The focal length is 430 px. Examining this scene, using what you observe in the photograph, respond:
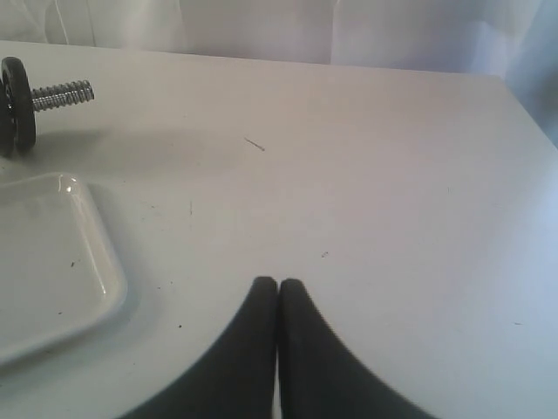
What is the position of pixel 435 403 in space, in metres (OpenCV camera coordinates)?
(0.090, 0.122, 0.248)

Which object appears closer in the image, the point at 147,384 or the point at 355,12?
the point at 147,384

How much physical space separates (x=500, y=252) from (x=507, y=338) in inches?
3.17

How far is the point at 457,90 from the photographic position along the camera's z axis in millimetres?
578

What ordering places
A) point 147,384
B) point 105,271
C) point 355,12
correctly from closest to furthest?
1. point 147,384
2. point 105,271
3. point 355,12

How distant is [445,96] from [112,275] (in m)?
0.458

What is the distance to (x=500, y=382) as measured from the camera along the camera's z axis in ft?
0.844

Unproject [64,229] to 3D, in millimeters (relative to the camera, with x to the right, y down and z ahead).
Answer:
(-183, 33, 370)

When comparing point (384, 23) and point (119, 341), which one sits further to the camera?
point (384, 23)

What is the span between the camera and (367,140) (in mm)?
480

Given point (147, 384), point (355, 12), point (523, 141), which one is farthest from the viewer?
point (355, 12)

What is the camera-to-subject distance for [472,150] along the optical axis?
1.510ft

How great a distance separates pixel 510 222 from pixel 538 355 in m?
0.130

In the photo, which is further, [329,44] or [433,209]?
[329,44]

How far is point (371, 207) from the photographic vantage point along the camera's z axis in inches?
15.25

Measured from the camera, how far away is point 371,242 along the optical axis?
352 mm

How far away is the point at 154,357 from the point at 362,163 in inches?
10.68

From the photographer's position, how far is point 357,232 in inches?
14.21

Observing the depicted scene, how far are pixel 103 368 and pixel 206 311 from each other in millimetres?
71

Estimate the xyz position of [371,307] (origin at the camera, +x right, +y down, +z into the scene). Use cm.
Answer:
(6.5, 8.2, 30.1)

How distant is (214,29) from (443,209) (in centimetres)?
45.2

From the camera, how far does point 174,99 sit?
0.569 meters

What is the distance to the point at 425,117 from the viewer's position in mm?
519
